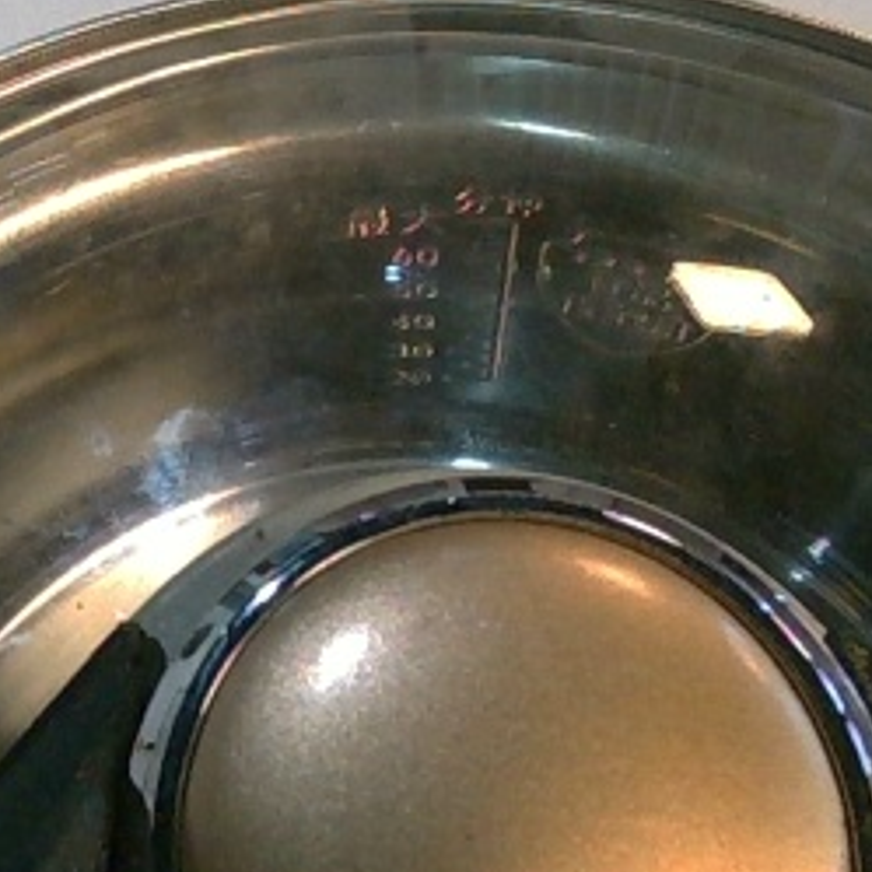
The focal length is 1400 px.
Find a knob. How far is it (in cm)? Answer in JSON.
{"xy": [513, 870], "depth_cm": 7.8}
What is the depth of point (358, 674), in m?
0.084
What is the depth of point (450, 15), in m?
0.188
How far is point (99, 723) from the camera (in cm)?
8.1
